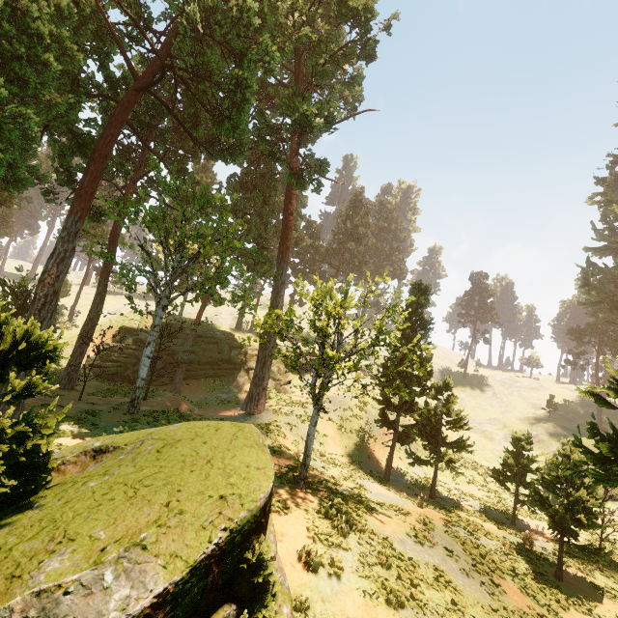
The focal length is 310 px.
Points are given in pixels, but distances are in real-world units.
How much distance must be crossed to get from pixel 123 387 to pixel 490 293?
225 ft

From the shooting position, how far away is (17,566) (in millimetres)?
3928

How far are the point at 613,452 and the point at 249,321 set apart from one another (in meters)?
60.5

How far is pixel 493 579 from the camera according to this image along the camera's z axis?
12820mm

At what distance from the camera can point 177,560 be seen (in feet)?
14.1

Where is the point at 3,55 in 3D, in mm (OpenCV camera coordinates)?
(-13909, -11536, 14062)

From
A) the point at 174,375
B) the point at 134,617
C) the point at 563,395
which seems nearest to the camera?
the point at 134,617

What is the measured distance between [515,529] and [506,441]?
69.0ft

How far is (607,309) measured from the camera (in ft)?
142

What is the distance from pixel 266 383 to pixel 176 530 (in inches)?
897

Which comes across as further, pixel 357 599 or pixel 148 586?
pixel 357 599

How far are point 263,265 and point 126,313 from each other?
1877 cm

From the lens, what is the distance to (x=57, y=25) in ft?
54.3

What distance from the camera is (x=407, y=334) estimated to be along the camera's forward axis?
24.7 m

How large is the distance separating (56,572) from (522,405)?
69533mm

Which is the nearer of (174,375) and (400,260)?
(174,375)

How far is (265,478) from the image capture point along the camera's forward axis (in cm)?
604

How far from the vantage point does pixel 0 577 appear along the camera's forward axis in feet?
12.5

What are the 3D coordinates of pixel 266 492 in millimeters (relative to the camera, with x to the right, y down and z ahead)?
(-784, 3432, 5766)

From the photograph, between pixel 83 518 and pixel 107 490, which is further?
pixel 107 490

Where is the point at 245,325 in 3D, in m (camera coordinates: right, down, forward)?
(-13.09, 3.50, 63.94)

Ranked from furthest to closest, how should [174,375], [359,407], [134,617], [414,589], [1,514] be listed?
[174,375] > [359,407] > [414,589] > [1,514] > [134,617]

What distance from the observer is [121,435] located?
27.5 ft
